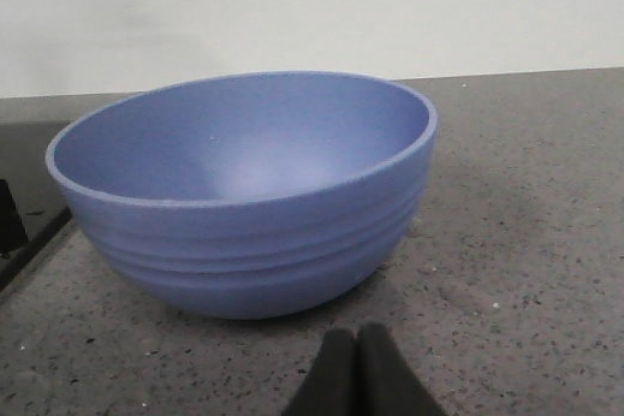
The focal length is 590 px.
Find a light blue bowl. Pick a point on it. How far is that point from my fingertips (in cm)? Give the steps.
Where the fingertips would meet: pixel (362, 371), depth ≈ 11.7 cm
Light blue bowl: pixel (188, 162), depth ≈ 28.7 cm
Forward = object depth − fingertip depth = 28.7 − 11.7 = 17.0 cm
Right of the fingertips ≈ -8.4 cm
Down from the fingertips ≈ -5.5 cm
Straight-line distance = √(forward² + right² + down²) = √(17.0² + (-8.4)² + (-5.5)²) = 19.7 cm
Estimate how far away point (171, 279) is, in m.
0.192
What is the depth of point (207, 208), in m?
0.166
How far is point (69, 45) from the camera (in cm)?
54.9
